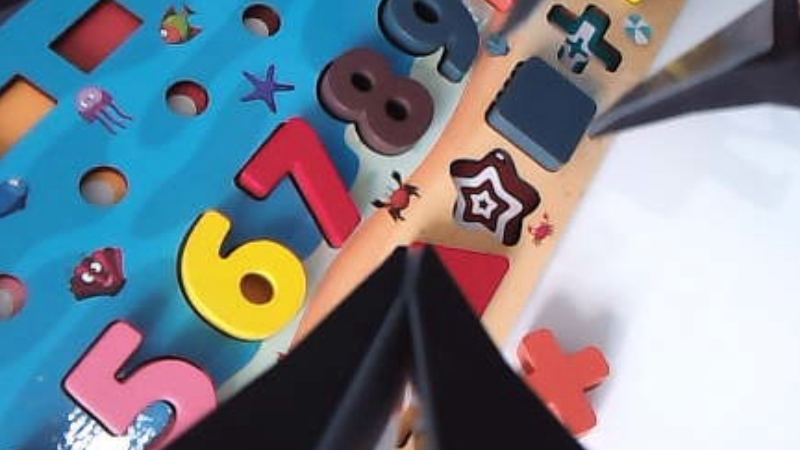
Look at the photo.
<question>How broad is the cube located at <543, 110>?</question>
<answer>about 3.7 centimetres</answer>
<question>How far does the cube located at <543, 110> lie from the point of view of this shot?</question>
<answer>about 32.8 centimetres</answer>
